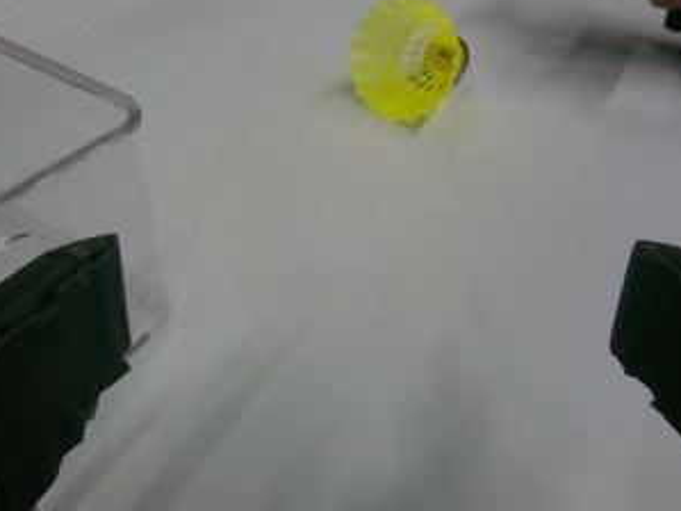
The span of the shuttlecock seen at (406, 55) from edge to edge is 6.5 centimetres.
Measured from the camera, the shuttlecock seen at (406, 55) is 28.0 centimetres away.
